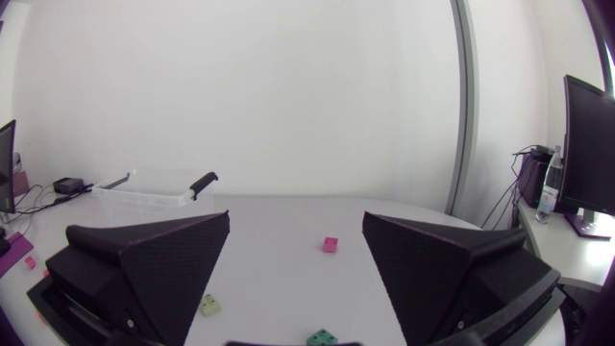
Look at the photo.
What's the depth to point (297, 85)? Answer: 71.4cm.
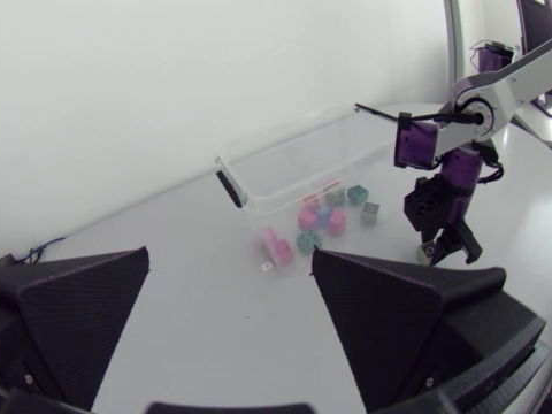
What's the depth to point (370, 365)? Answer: 6.6cm.
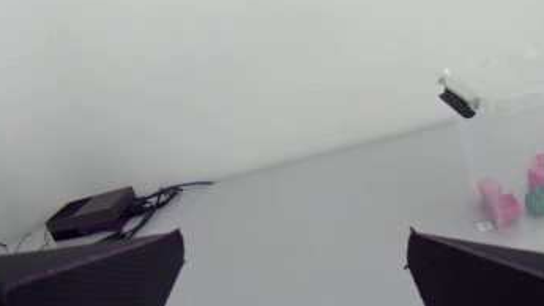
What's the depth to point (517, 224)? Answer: 34.2cm.
